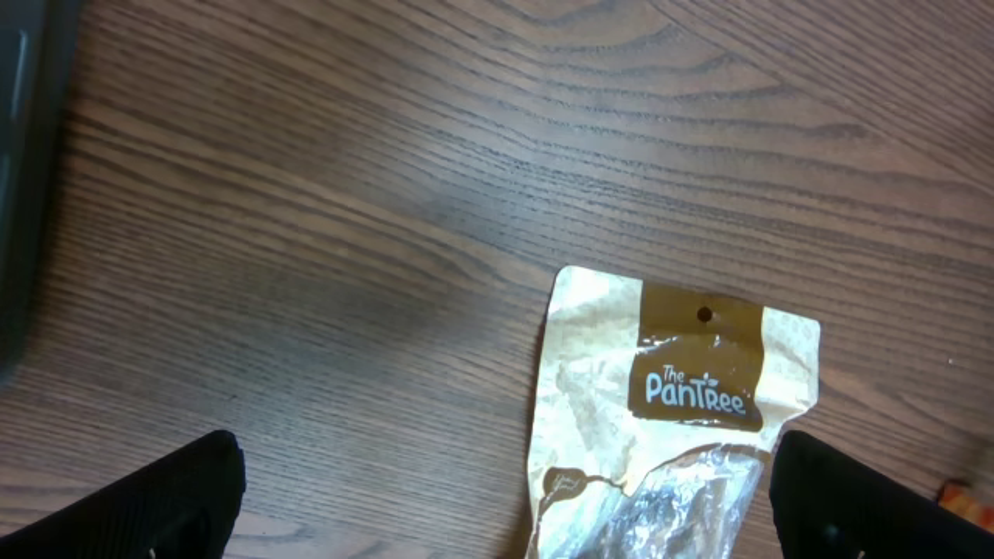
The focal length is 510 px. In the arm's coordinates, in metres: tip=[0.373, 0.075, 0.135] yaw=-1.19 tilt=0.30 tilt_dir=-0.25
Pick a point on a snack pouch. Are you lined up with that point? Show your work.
Snack pouch: at (677, 367)
Spot straight below the gripper: (438, 288)
Offset right in the image ~ 0.119 m
Offset up in the image ~ -0.043 m
Image right, in the arm's axes = (cos(yaw), sin(yaw)) = (cos(-1.19), sin(-1.19)) = (0.372, -0.928)
Image up, in the arm's axes = (-sin(yaw), cos(yaw)) = (0.928, 0.372)
Move = offset right * image right + offset up * image up = 0.119 * (0.372, -0.928) + (-0.043) * (0.928, 0.372) = (0.004, -0.126) m
New position = tip + move = (0.373, 0.075) + (0.004, -0.126) = (0.377, -0.051) m
Distance to move = sqrt(0.004**2 + (-0.126)**2) = 0.126 m
Lined up (within 0.02 m)? 0.126 >= 0.02, so no
